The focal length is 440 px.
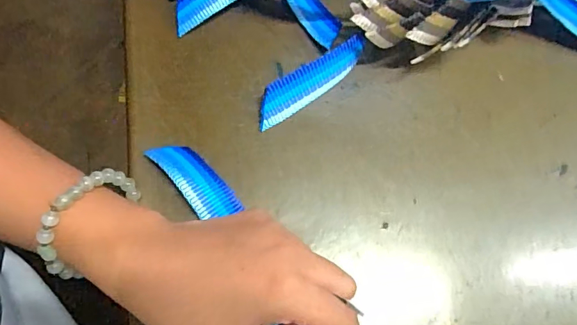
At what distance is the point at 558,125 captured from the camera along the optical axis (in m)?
0.302

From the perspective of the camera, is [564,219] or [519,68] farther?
[519,68]

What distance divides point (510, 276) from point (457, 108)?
4.43 inches

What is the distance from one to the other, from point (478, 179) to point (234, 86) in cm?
17.5

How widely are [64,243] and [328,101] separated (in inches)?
7.15

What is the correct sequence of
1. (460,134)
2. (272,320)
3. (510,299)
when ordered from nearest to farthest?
(272,320) → (510,299) → (460,134)

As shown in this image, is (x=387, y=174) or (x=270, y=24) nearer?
(x=387, y=174)

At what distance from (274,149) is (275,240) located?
0.080 meters

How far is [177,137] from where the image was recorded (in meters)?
0.283

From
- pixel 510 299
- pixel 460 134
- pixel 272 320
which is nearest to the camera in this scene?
pixel 272 320

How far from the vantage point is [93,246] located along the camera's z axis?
21.6cm

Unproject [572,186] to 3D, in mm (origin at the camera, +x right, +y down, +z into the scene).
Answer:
(188, 16, 289)

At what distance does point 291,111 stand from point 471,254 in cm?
14.6

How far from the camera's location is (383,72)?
30.8 centimetres

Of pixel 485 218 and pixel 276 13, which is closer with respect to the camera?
pixel 485 218

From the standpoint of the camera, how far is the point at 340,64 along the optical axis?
29.1 cm

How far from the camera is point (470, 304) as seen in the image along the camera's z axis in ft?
0.864

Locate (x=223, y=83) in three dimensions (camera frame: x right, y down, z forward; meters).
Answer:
(-0.045, -0.055, 0.300)

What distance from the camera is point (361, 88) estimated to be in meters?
0.304

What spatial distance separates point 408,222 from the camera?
0.901 feet

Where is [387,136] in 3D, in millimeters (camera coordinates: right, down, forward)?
(65, -17, 287)

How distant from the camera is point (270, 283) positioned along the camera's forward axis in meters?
0.205

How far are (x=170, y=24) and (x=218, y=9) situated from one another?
0.122ft
